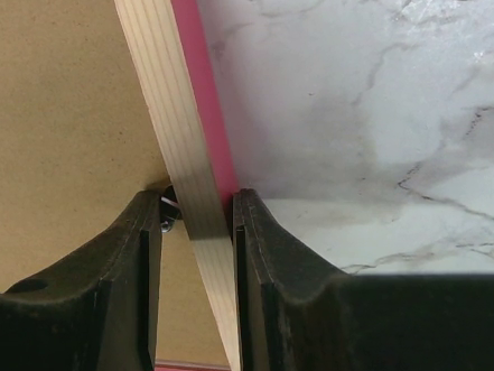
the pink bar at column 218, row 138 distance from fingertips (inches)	1.0
